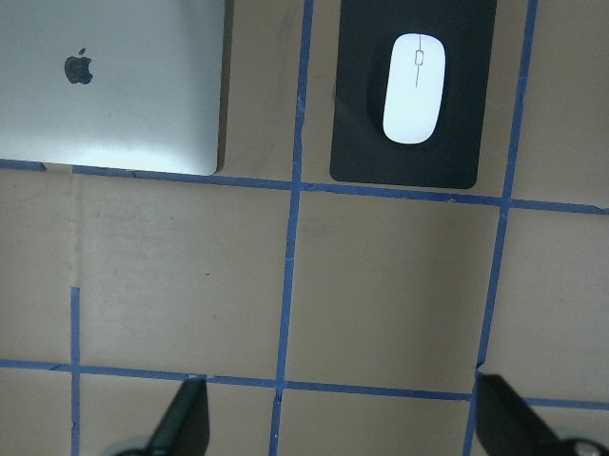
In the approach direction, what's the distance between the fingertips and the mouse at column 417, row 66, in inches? 12.7 in along the approach axis.
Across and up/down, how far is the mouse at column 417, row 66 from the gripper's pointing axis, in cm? You'd move 10.2 cm to the right and 19.2 cm up.
